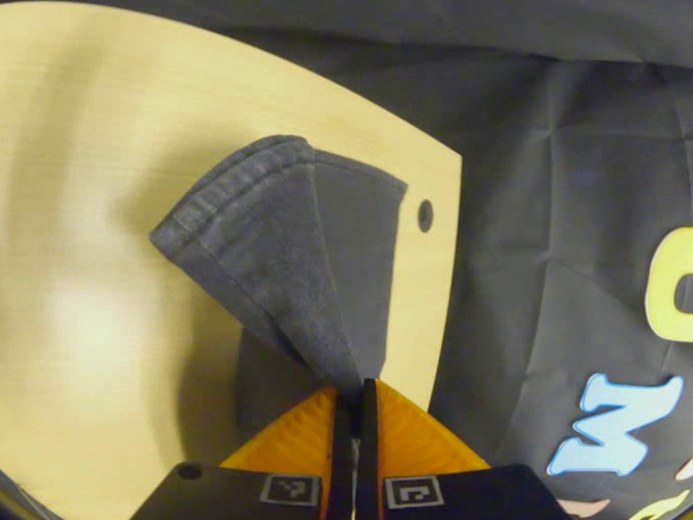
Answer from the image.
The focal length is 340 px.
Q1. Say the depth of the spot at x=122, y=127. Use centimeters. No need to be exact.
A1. 19 centimeters

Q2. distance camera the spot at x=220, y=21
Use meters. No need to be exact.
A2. 0.72 meters

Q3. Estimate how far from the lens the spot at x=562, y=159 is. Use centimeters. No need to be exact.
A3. 72 centimeters

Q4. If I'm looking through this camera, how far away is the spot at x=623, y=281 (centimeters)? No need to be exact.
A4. 60 centimeters

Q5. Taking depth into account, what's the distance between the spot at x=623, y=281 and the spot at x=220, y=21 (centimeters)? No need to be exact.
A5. 143 centimeters

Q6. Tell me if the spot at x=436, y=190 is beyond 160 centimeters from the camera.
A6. Nope

